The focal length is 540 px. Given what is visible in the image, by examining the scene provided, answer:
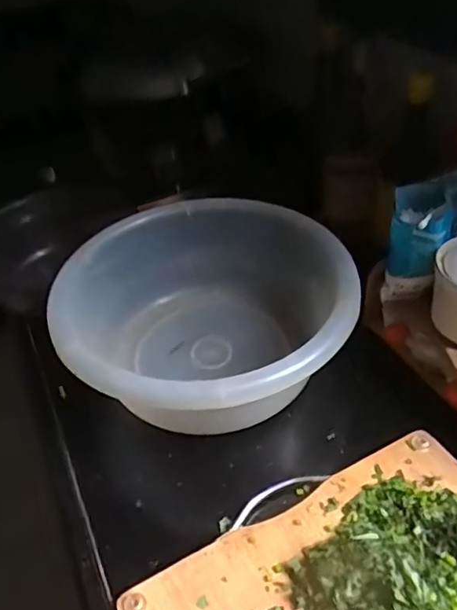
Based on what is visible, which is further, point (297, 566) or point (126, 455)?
point (126, 455)

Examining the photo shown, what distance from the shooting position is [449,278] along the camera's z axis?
1.683 feet

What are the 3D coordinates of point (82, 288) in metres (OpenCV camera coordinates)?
(-0.179, -0.021, 0.658)

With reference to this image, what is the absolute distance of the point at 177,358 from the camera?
69.0 cm

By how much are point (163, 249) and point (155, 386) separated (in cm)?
27.5

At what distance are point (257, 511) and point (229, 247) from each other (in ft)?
1.10

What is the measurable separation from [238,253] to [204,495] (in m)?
0.31

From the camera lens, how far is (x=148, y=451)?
574 mm

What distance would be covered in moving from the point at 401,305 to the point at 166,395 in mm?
289

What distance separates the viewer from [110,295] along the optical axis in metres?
0.68

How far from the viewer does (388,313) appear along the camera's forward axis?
611 millimetres

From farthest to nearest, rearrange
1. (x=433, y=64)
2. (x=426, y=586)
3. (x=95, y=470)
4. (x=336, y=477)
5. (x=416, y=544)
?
(x=433, y=64) > (x=95, y=470) > (x=336, y=477) > (x=416, y=544) > (x=426, y=586)

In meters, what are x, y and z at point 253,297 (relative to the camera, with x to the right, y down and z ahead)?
(0.033, -0.010, 0.729)

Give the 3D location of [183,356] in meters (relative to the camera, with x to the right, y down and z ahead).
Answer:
(-0.058, 0.066, 0.692)

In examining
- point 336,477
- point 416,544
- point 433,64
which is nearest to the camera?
point 416,544

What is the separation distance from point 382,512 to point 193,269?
38.2 centimetres

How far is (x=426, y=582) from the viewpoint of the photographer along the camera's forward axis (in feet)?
1.32

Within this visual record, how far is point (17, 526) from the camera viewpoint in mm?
1806

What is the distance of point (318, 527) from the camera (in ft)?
1.57

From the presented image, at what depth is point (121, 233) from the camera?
2.224ft

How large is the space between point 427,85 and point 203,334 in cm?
40.8

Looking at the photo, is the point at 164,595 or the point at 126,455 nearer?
the point at 164,595

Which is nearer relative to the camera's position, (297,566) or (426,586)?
(426,586)
